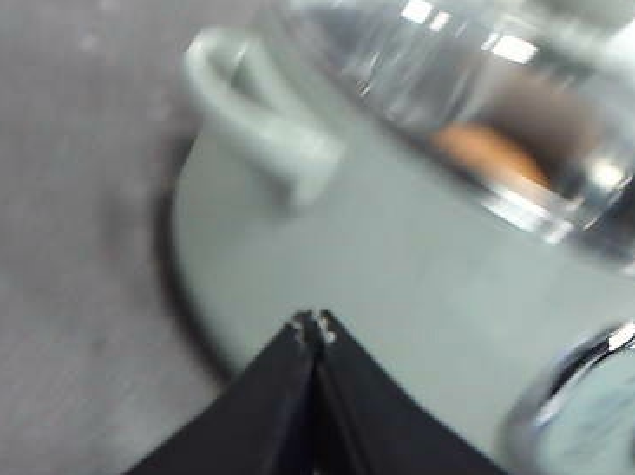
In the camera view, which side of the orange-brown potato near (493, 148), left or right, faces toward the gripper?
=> left
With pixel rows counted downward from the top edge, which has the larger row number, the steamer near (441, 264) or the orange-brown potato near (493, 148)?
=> the steamer
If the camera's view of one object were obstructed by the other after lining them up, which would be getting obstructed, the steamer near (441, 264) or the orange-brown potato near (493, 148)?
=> the orange-brown potato
